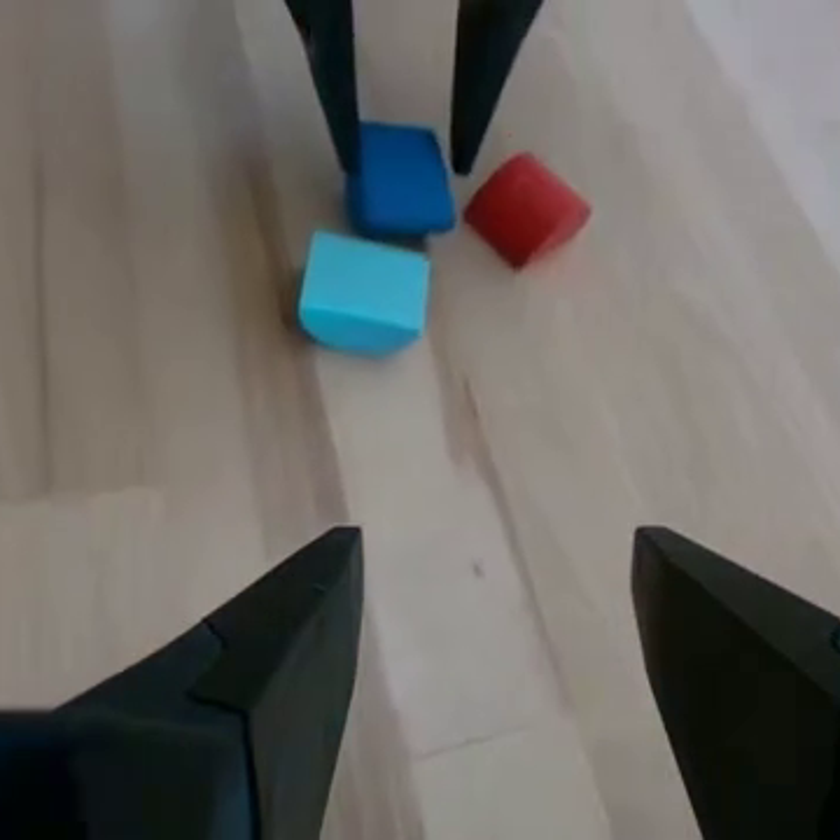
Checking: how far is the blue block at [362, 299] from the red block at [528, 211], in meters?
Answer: 0.076 meters.
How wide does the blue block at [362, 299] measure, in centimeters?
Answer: 3.6 centimeters.
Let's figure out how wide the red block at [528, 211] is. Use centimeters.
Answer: 3.3 centimeters.
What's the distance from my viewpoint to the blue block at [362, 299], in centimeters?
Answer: 21.9 centimeters.
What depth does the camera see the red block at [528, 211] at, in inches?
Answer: 10.2 inches.
